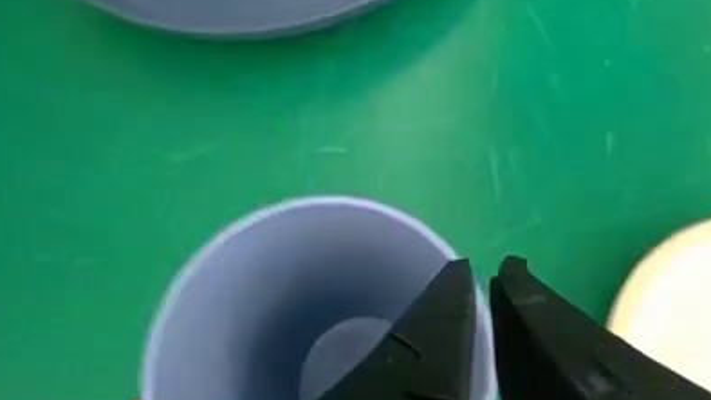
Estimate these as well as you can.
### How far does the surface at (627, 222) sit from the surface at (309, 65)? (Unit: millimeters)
about 163 millimetres

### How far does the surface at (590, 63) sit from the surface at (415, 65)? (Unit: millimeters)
about 84 millimetres

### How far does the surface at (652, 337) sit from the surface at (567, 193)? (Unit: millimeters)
about 69 millimetres

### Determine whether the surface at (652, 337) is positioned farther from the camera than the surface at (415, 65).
nope

